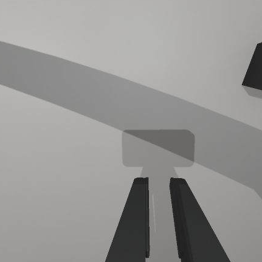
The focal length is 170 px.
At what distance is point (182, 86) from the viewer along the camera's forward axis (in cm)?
21.3

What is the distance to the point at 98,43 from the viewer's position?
8.30 inches

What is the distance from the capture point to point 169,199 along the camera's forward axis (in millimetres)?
262

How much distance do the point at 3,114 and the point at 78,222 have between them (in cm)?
19.8

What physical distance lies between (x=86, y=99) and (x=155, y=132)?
102 mm

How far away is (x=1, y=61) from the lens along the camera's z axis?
232 millimetres

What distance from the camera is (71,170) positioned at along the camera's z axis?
267 mm

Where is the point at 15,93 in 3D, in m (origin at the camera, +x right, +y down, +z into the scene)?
(-0.154, -0.052, 0.242)

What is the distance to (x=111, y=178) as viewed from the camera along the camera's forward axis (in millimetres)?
263

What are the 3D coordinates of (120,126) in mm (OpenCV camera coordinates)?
(-13, -6, 239)

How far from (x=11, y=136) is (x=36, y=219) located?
0.466ft

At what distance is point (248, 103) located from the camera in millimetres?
210

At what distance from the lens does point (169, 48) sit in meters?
0.20

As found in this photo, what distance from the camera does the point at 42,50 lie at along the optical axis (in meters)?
0.22

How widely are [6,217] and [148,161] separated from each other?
25.1 centimetres

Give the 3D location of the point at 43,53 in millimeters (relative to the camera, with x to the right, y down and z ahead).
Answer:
(-110, -99, 223)
